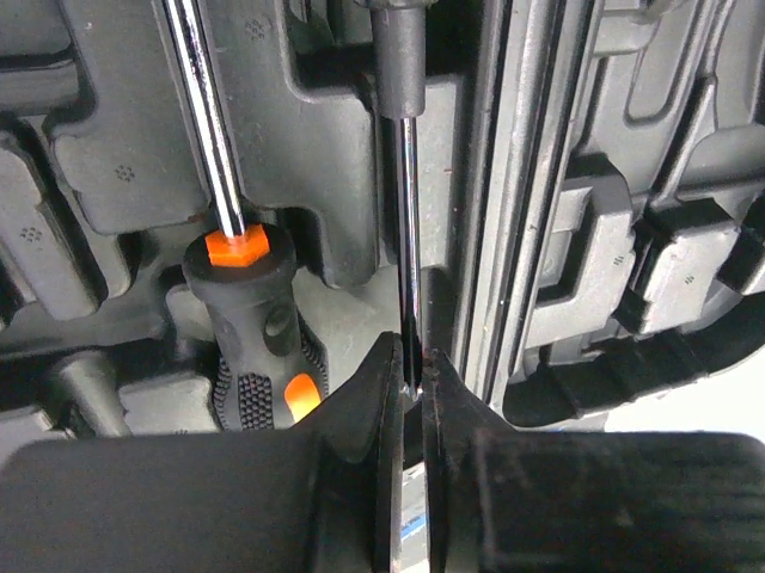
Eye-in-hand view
Question: Listing the screwdriver shaft at pixel (407, 227) and the black-and-orange screwdriver at pixel (256, 328) by position from left to right, someone accidentally reversed the order. Which ended up last, the screwdriver shaft at pixel (407, 227) or the black-and-orange screwdriver at pixel (256, 328)?
Answer: the black-and-orange screwdriver

Question: The arm nudges the screwdriver shaft at pixel (407, 227) directly toward the black-and-orange screwdriver at pixel (256, 328). In which image direction does the screwdriver shaft at pixel (407, 227) move, right or left?
Answer: left

Question: Cropping in from just one edge, from which edge, bottom or top, would the screwdriver shaft at pixel (407, 227) survive longer than the black-and-orange screwdriver at pixel (256, 328)?
Answer: bottom

